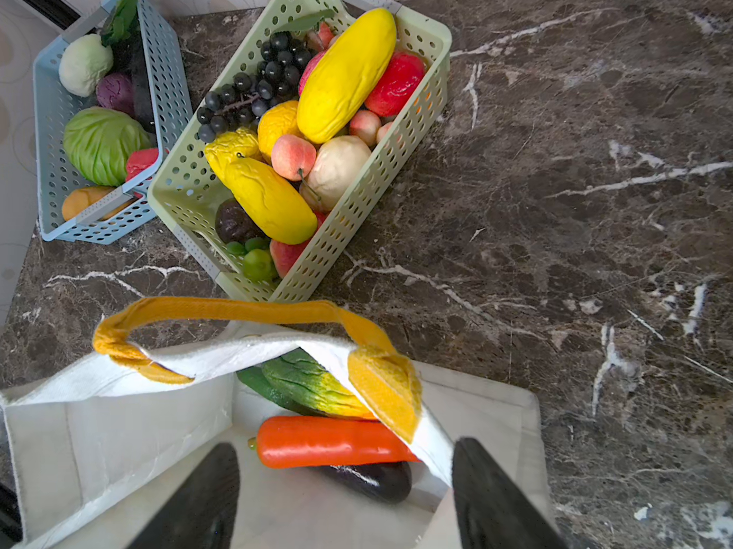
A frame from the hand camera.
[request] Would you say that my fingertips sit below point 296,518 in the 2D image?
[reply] No.
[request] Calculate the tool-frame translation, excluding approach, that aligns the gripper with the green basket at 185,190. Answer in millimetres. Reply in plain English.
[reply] The alignment correction needed for the green basket at 185,190 in gripper coordinates is 188 millimetres left and 38 millimetres down.
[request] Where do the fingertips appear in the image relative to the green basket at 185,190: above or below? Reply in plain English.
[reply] In the image, the fingertips are below the green basket at 185,190.
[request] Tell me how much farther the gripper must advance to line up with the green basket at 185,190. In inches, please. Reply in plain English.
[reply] The green basket at 185,190 lies ahead of the gripper tips, along the gripper axis, by 14.0 inches.
